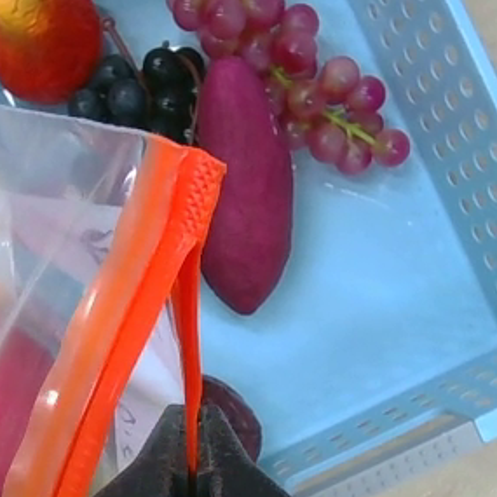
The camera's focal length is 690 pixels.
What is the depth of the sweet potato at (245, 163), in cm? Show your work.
Physical size ≈ 11.2 cm
Opposite edges: (241, 59), (251, 312)
Size in the image = √((251 - 241)² + (312 - 59)²) = 253 px
Depth = focal length × physical size / size in the image = 690 × 11.2 / 253 = 30.5 cm
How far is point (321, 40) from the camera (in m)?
0.347
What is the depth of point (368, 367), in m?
0.354
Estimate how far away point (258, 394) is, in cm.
35.5
